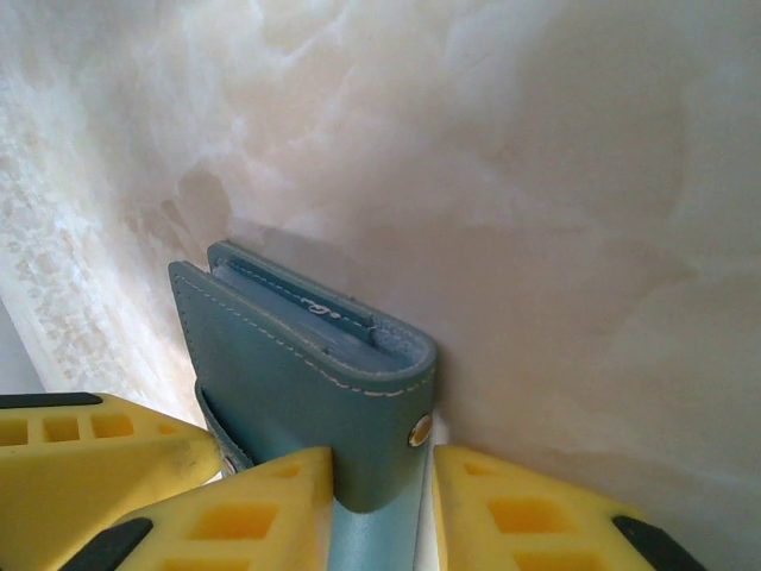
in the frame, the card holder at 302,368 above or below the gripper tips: Above.
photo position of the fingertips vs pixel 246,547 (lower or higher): Higher.
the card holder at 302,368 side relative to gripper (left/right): Left.
